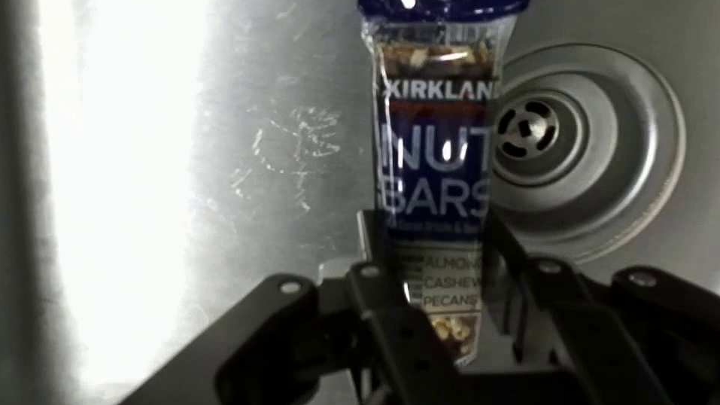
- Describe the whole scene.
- A black gripper is holding a wrapped Kirkland nut bar over a metal sink. The sink surface is shiny and scratched, with a bright reflection on the left and a round drain on the right.
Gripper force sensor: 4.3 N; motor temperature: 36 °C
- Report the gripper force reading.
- The gripper force reading is 4.3 N.
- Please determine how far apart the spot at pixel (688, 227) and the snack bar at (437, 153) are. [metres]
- They're about 0.210 meters apart.
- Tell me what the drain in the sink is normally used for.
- It is normally used to let water flow out of the sink.
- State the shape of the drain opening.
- The drain opening is round.
